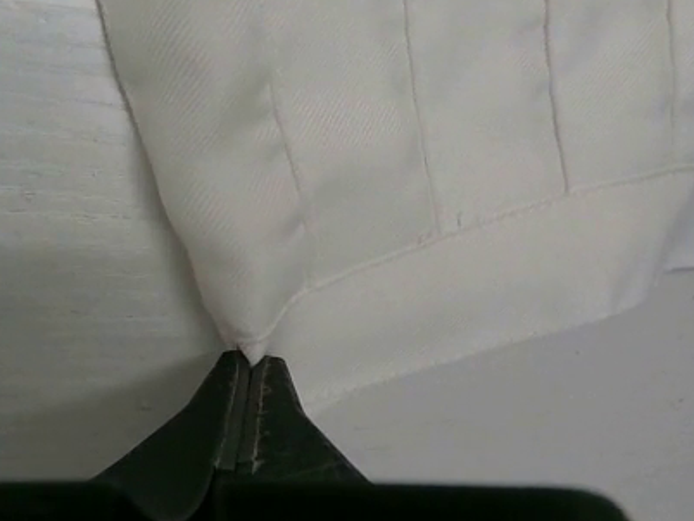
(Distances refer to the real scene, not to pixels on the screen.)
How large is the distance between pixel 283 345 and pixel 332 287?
0.058 ft

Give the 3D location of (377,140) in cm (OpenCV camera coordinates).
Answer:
(0.6, -2.7, 15.6)

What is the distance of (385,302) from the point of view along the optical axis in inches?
6.53

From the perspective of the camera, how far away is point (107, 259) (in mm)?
134

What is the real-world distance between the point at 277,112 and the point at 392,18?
0.033 metres

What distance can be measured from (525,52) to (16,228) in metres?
0.122

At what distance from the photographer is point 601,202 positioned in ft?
0.625

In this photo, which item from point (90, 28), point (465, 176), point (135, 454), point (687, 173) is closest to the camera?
point (135, 454)

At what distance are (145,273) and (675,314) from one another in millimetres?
166

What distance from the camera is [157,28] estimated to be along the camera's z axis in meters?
0.127

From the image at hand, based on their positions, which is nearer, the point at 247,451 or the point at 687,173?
the point at 247,451

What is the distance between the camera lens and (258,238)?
0.144m

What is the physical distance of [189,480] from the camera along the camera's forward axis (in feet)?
0.254

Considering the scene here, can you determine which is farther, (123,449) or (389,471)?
(389,471)

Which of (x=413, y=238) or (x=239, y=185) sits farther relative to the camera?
(x=413, y=238)

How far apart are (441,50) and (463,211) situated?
3.8 centimetres

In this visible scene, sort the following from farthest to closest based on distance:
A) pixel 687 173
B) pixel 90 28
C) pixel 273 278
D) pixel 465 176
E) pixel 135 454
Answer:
pixel 687 173, pixel 465 176, pixel 273 278, pixel 90 28, pixel 135 454

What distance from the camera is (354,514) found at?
1.29 inches

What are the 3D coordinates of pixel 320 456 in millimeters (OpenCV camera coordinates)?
(-4, 26, 88)

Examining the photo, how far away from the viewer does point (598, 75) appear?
0.591ft

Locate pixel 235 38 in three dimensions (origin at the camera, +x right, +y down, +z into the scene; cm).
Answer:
(-2.2, -4.4, 13.4)

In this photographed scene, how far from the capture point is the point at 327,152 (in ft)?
0.492

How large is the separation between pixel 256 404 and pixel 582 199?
0.117 meters
